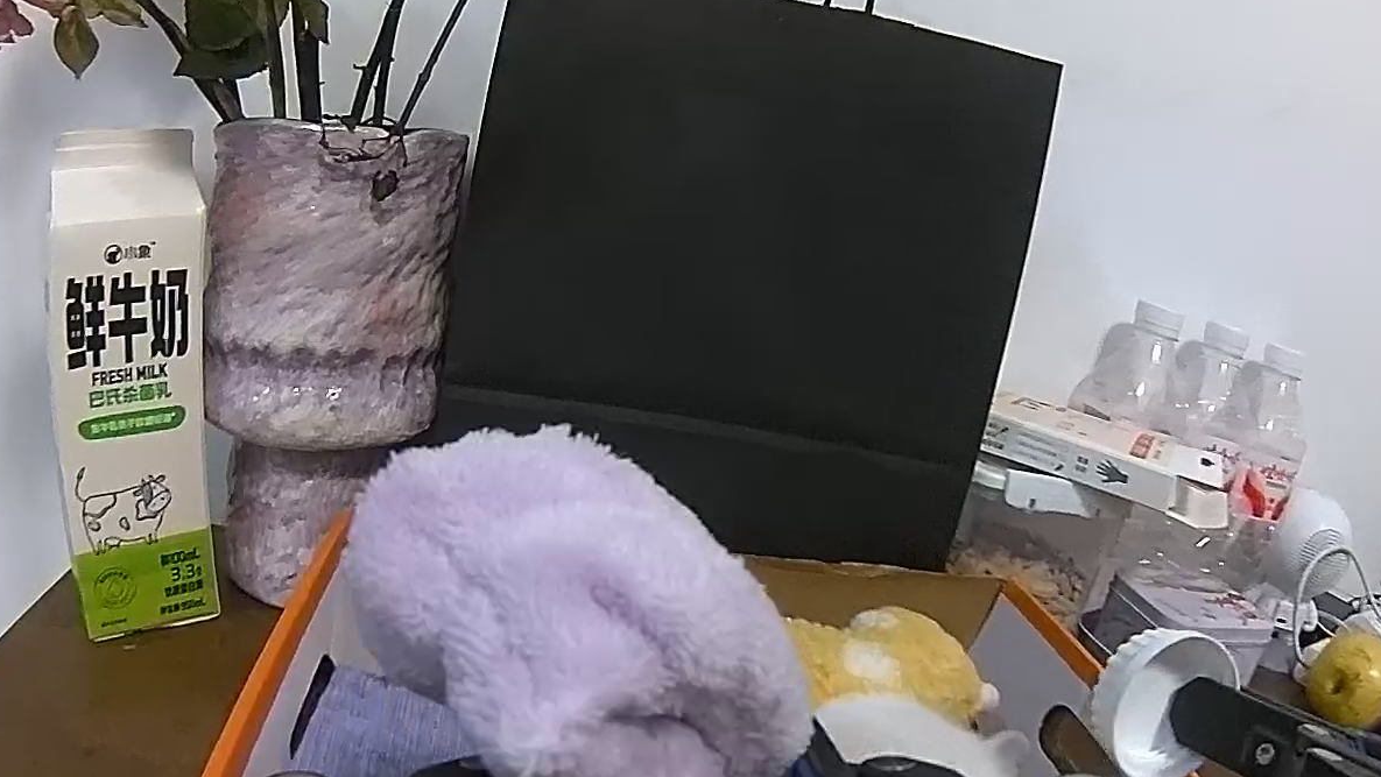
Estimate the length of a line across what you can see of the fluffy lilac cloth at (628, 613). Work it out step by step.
True span ≈ 3.9 cm
Opposite edges: (481, 763), (708, 532)
Span in pixels = √((708 - 481)² + (763 - 532)²) = 324 px
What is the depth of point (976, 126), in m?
0.34
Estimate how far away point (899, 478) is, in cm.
40.2
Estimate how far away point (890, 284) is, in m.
0.37
